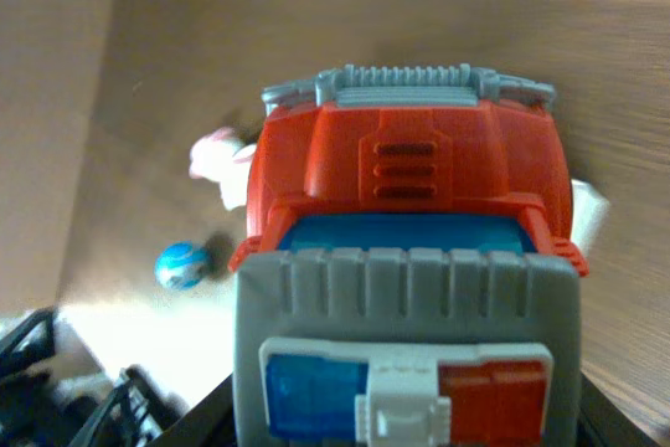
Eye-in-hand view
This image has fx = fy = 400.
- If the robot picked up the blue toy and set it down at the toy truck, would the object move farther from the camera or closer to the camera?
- closer
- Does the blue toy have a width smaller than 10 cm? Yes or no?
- yes
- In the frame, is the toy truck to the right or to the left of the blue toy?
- right
